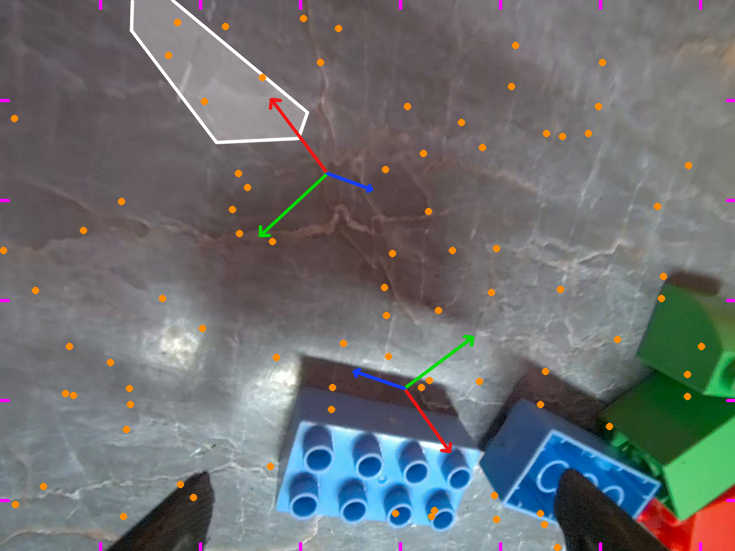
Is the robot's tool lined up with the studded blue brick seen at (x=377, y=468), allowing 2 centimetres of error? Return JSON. {"value": true}
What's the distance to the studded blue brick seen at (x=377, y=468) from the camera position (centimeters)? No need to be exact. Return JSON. {"value_cm": 11}
